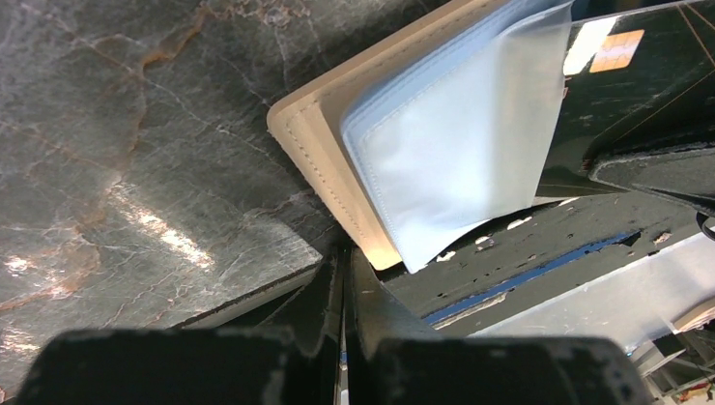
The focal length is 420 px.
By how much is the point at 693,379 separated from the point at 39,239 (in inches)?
272.27

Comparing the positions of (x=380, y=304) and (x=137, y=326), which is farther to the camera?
(x=137, y=326)

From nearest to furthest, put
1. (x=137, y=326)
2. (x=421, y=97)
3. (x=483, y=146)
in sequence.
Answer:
(x=421, y=97), (x=483, y=146), (x=137, y=326)

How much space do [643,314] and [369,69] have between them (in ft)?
1.50

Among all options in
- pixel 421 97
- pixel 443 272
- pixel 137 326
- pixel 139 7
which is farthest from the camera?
pixel 443 272

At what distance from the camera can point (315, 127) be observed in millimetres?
92

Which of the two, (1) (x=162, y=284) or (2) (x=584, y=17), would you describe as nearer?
(2) (x=584, y=17)

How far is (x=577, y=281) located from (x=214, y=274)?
0.715 ft

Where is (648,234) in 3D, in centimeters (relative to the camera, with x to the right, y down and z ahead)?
(15.7, 1.7, 22.6)

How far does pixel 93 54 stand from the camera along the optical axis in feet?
0.24

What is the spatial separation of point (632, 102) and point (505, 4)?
0.05m

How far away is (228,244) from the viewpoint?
0.13 m

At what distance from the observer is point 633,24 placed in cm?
9.6

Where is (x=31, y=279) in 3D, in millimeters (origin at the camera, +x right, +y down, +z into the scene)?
(-88, 21, 110)

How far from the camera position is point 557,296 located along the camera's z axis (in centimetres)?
26.4

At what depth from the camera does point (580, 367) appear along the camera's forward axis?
0.03 meters

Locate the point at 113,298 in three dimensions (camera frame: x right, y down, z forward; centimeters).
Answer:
(-7.6, 3.0, 12.8)

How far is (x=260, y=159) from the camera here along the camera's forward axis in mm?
105

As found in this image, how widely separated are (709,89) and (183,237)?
0.15 metres

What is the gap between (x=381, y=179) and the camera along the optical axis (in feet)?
0.34

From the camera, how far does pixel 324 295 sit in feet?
0.31

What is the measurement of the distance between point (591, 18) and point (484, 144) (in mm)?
37
